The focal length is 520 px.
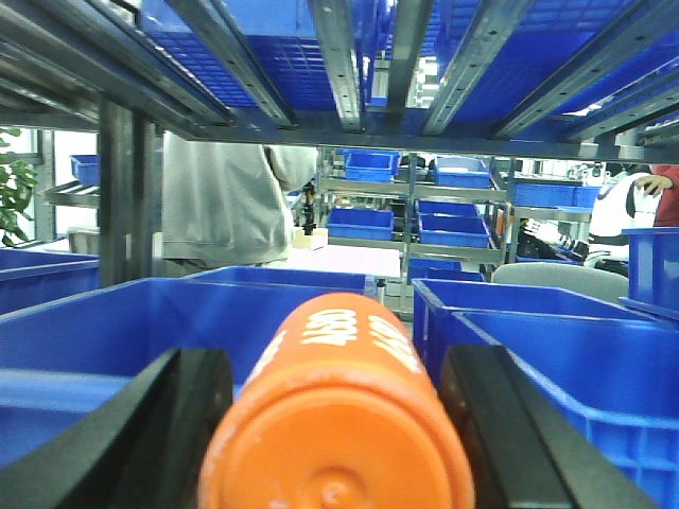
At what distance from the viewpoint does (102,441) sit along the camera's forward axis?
81 millimetres

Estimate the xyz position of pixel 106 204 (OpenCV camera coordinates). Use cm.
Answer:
(-41.8, -5.2, 99.9)

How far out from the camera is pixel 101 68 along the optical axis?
692 mm

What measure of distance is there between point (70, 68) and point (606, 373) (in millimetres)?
794

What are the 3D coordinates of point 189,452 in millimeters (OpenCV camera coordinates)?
(-24, 39, 93)

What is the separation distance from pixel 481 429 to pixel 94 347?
61.6 centimetres

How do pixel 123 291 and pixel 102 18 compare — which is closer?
pixel 102 18

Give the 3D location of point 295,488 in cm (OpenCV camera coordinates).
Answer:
(-0.5, 4.2, 8.6)

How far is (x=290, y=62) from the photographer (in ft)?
2.535

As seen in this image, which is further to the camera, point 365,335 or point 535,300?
point 535,300

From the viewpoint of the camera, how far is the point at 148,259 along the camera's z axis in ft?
3.512

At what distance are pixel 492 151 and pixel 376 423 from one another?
1009mm

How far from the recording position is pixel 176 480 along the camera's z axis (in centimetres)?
8.7

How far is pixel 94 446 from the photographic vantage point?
3.10 inches

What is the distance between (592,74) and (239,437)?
0.679 m

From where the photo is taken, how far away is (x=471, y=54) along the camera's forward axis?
58.7 cm

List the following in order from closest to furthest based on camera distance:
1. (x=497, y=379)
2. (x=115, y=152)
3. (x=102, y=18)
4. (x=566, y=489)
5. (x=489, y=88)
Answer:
(x=566, y=489) < (x=497, y=379) < (x=102, y=18) < (x=489, y=88) < (x=115, y=152)

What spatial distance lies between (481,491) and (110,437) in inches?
2.29

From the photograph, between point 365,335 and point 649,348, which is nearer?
point 365,335

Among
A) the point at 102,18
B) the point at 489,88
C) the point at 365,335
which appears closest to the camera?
the point at 365,335

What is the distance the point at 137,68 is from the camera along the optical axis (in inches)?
29.08

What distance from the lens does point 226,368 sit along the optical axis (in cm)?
11.8

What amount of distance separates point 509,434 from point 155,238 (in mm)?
1076
